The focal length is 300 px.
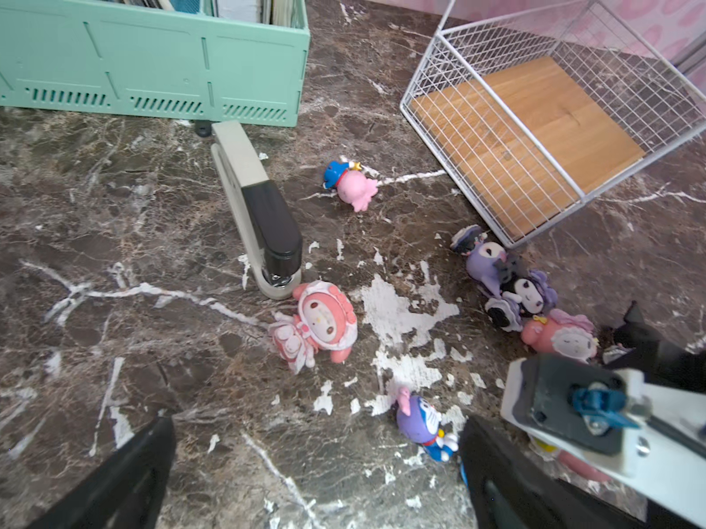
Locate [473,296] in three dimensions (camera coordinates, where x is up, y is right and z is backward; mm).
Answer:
(-29, 111, -297)

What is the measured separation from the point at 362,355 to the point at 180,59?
0.267 metres

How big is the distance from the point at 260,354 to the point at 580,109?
20.56 inches

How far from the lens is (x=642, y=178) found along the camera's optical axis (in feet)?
1.491

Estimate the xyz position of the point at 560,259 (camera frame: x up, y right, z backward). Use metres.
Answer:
(0.005, 0.220, -0.350)

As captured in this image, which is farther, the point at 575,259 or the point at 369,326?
the point at 575,259

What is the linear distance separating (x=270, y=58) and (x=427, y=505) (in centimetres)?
34.3

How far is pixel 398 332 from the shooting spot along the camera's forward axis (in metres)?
0.260

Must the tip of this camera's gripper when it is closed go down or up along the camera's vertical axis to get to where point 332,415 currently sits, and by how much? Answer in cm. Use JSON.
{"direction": "down", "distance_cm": 5.4}

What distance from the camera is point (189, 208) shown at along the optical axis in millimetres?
241

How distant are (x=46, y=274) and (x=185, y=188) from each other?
116 millimetres

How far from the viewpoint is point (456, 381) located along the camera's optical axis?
0.851 ft

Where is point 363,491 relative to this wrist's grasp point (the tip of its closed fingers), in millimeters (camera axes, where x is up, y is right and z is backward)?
(-97, 18, -113)

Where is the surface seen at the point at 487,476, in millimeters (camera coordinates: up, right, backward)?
(-56, 37, -89)

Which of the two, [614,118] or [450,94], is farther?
[614,118]

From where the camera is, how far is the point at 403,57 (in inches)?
16.19

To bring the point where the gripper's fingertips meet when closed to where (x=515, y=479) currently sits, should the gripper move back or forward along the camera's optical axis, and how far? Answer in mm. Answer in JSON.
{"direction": "back", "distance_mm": 18}

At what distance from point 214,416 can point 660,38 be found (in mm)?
923

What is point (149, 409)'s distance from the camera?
0.183m

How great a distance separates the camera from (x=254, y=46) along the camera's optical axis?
0.229m

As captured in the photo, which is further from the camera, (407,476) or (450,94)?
(450,94)

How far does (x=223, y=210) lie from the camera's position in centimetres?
25.0

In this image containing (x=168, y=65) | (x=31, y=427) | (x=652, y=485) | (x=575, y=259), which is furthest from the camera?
(x=575, y=259)

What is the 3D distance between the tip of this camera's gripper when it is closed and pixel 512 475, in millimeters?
53

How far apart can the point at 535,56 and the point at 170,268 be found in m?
0.582

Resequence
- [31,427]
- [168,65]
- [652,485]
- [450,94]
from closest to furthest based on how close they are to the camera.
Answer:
[652,485] < [31,427] < [168,65] < [450,94]

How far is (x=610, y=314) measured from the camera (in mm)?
340
